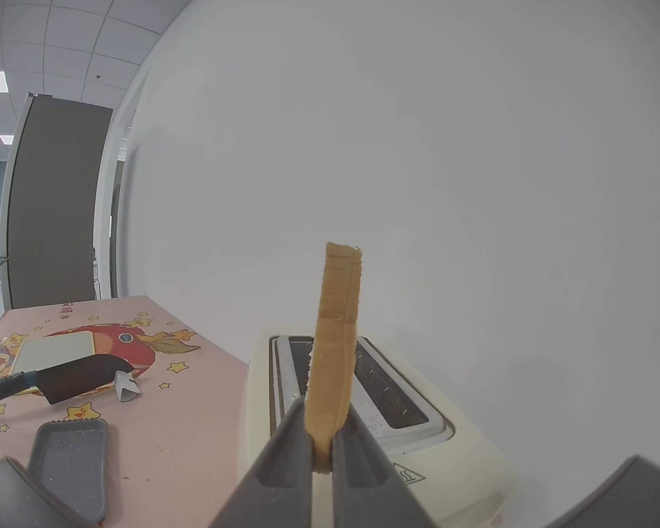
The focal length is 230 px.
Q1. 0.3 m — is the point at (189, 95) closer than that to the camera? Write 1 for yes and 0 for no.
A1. 0

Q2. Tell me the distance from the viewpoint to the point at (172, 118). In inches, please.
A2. The depth is 27.0 in.

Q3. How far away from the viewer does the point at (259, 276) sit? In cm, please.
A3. 40.3 cm from the camera.

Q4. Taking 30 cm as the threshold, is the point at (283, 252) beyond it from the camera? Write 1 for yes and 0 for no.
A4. 1

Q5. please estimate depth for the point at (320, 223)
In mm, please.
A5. It's roughly 334 mm from the lens.

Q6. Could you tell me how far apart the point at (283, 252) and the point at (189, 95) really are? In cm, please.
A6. It's about 76.7 cm.

